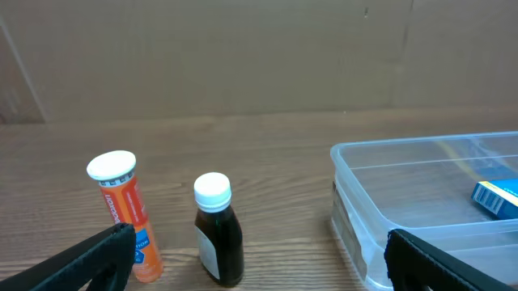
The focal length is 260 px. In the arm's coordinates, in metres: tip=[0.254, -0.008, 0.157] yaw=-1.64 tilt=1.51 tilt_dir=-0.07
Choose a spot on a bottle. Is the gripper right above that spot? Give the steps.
Bottle: pixel (216, 223)
Spot straight below the gripper: below the picture
Gap right in the picture: about -0.035 m
Gap up in the picture: about 0.092 m
Picture right, in the arm's axes = (cos(yaw), sin(yaw)) = (cos(-1.64), sin(-1.64)) = (-0.069, -0.998)
Picture up, in the arm's axes = (-sin(yaw), cos(yaw)) = (0.998, -0.069)
Move = gap right * picture right + gap up * picture up = -0.035 * (-0.069, -0.998) + 0.092 * (0.998, -0.069) = (0.094, 0.029) m
New position = tip + move = (0.254, -0.008) + (0.094, 0.029) = (0.348, 0.021) m
Length of the move = sqrt(0.094^2 + 0.029^2) = 0.098 m
Lined up (within 0.02 m)? 0.098 >= 0.02, so no
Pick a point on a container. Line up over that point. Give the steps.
Container: pixel (407, 179)
Spot straight below the gripper: below the picture
Gap right in the picture: about 0.185 m
Gap up in the picture: about 0.198 m
Picture right, in the arm's axes = (cos(yaw), sin(yaw)) = (cos(-1.64), sin(-1.64)) = (-0.069, -0.998)
Picture up, in the arm's axes = (-sin(yaw), cos(yaw)) = (0.998, -0.069)
Move = gap right * picture right + gap up * picture up = 0.185 * (-0.069, -0.998) + 0.198 * (0.998, -0.069) = (0.185, -0.198) m
New position = tip + move = (0.254, -0.008) + (0.185, -0.198) = (0.439, -0.206) m
Length of the move = sqrt(0.185^2 + (-0.198)^2) = 0.271 m
Already lined up (within 0.02 m)? 0.271 >= 0.02, so no
